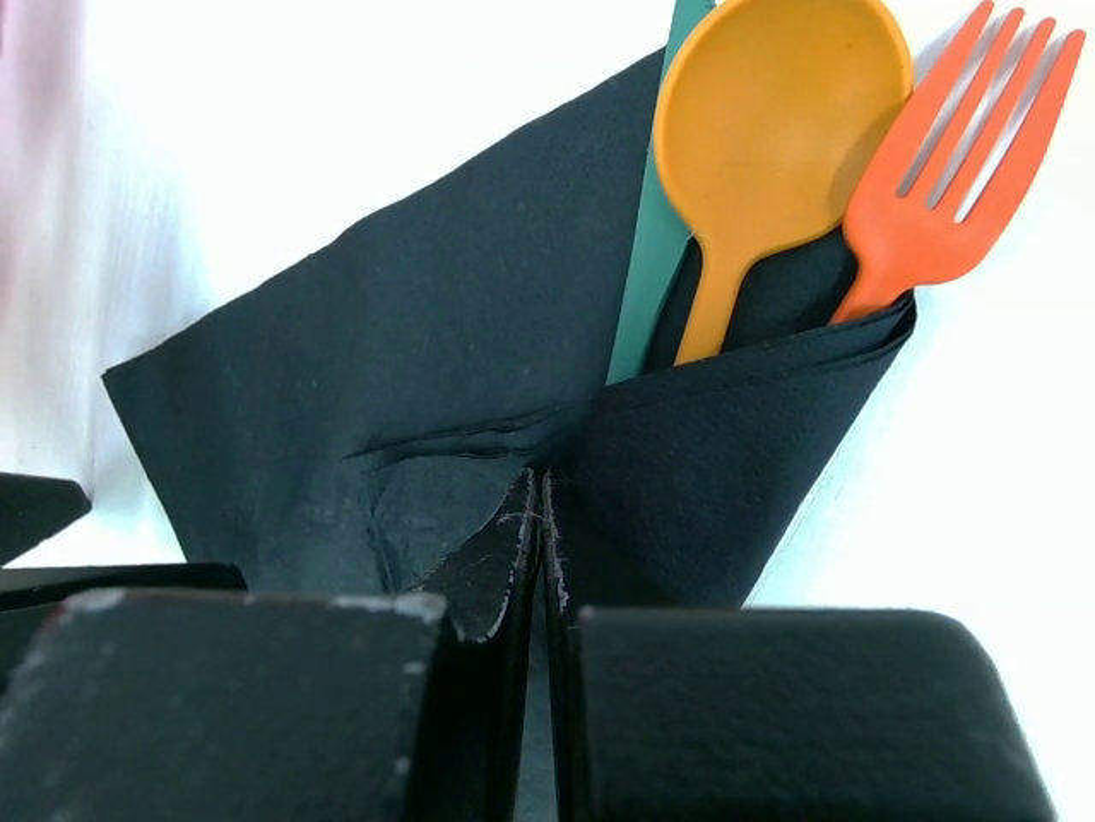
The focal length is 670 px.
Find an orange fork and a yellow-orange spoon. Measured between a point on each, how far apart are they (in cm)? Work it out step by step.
Orange fork: pixel (911, 240), depth ≈ 10.8 cm
Yellow-orange spoon: pixel (784, 93), depth ≈ 11.1 cm
Gap in the image plane ≈ 3.2 cm
Depth gap = 11.1 - 10.8 = 0.3 cm
Distance = sqrt(gap in the image plane^2 + depth gap^2) = sqrt(3.2^2 + 0.3^2) = 3.2 cm
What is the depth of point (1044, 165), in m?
0.11
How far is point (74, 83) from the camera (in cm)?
18.1
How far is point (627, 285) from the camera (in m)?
0.13
